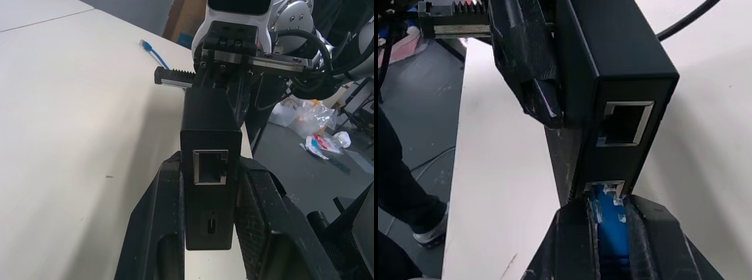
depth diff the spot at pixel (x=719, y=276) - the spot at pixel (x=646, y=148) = -1.1 inches
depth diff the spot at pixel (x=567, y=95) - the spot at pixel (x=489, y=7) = -1.0 inches
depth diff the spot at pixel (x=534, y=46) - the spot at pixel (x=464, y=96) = -9.2 inches
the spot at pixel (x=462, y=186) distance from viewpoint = 10.8 inches
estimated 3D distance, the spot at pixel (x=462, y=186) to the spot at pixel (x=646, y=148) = 8.0 inches
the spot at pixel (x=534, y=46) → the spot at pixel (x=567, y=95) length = 0.7 inches
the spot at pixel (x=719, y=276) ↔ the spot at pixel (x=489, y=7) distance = 4.0 inches
